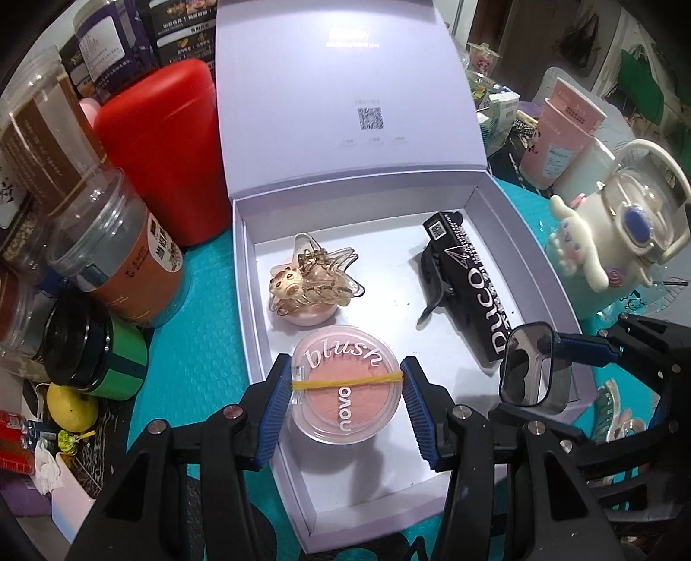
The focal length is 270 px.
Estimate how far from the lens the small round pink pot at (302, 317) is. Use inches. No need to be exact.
7 inches
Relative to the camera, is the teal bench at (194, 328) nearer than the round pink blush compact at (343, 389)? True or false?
false
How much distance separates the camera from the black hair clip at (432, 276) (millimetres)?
194 millimetres
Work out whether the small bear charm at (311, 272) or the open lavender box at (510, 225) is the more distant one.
the open lavender box
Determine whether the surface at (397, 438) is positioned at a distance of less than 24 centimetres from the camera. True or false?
true
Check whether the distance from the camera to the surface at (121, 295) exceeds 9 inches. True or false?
false
